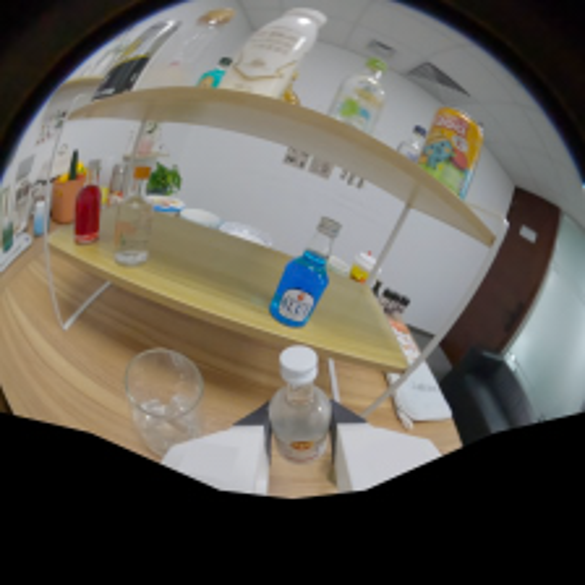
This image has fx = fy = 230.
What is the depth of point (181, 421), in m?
0.124
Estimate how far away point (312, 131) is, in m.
0.136
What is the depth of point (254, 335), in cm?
19.2
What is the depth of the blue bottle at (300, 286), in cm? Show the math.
Actual size: about 9.9 cm
Edge pixels: (282, 323), (334, 220)
Size in pixels = sqrt((334 - 282)^2 + (323 - 220)^2) = 115 px
Distance = focal length * actual size / size in pixels = 230 * 9.9 / 115 = 19.8 cm
